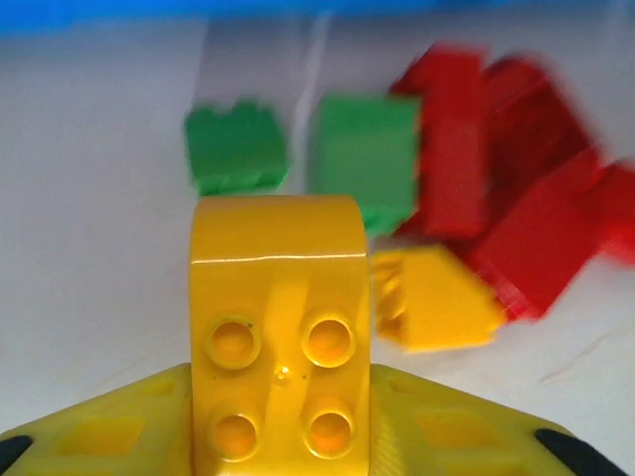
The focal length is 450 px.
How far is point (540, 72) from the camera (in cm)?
16.2
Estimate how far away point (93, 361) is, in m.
0.157
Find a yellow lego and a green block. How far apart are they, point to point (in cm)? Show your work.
Yellow lego: at (435, 307), depth ≈ 13.9 cm
Green block: at (237, 147), depth ≈ 14.5 cm
Offset across the image ≈ 8.1 cm
Depth offset = 14.5 - 13.9 = 0.6 cm
Distance = sqrt(offset across the image^2 + depth offset^2) = sqrt(8.1^2 + 0.6^2) = 8.1 cm
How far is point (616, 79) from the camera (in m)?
0.190
